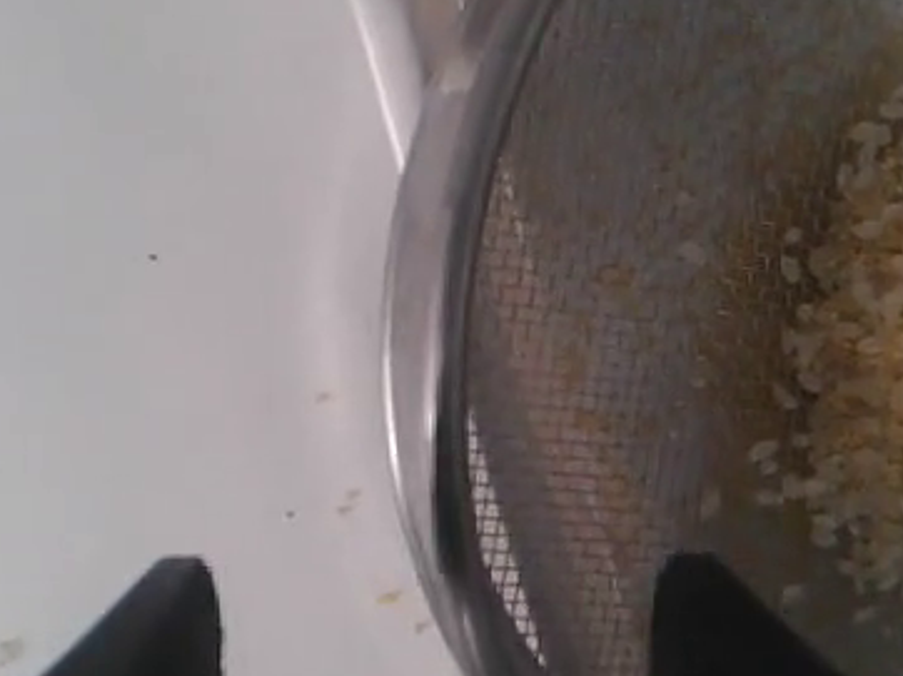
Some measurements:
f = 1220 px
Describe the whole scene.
A metal mesh strainer with a shiny rim takes up the right side of the view, holding pale yellow-brown grainy bits. To its left is a plain whitish surface with a few small specks and crumbs on it. Two dark gripper tips show at the bottom edge.
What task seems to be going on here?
Something grainy and yellowish seems to be being strained or sifted.
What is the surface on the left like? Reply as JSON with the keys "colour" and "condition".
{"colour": "whitish grey", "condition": "a few small specks and crumbs"}
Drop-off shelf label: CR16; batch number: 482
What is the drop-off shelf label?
CR16
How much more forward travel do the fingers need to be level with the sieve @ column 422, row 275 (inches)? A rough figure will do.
3 inches
